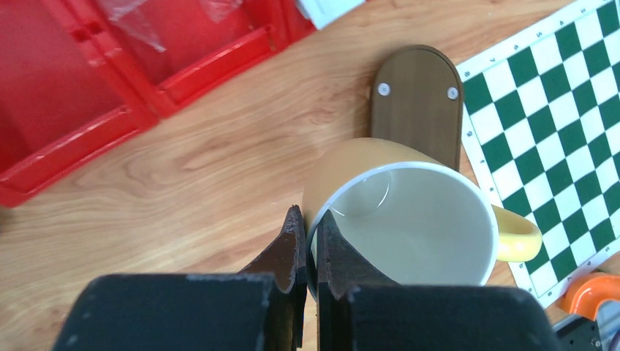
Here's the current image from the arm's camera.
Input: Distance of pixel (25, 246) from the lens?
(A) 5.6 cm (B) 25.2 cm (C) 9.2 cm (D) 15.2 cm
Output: B
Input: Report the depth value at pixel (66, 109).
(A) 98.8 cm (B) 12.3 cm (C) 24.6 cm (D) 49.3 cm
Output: C
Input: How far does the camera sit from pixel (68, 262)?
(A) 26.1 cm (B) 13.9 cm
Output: A
